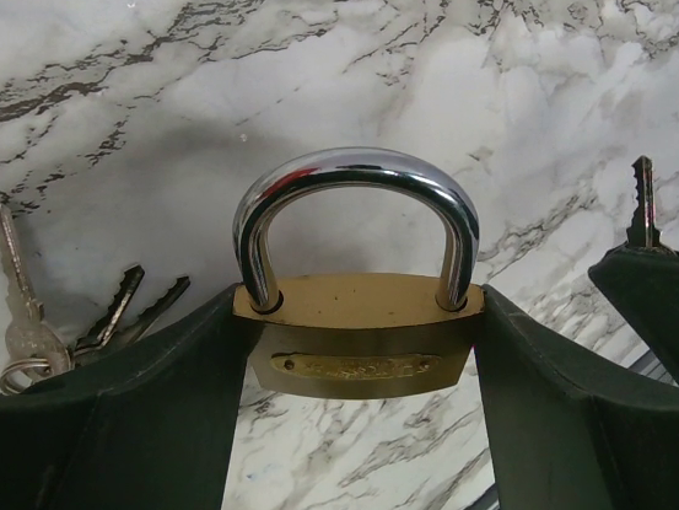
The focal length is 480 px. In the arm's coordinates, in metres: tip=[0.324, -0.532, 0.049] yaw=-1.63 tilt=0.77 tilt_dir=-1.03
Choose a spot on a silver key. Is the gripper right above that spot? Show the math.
Silver key: pixel (30, 338)
Going straight down, the gripper lands at: (363, 293)
Offset right in the picture: about -0.084 m
Offset up in the picture: about 0.008 m, ignoring height (the point only appears below the landing spot because of the viewpoint)
Picture right, in the arm's axes = (cos(yaw), sin(yaw)) = (cos(-1.63), sin(-1.63)) = (-0.059, -0.998)
Picture up, in the arm's axes = (-sin(yaw), cos(yaw)) = (0.998, -0.059)
Move = offset right * picture right + offset up * picture up = -0.084 * (-0.059, -0.998) + 0.008 * (0.998, -0.059) = (0.013, 0.083) m
New position = tip + move = (0.324, -0.532) + (0.013, 0.083) = (0.337, -0.449) m
Distance to move = sqrt(0.013^2 + 0.083^2) = 0.084 m
Lined up (within 0.02 m)? 0.084 >= 0.02, so no
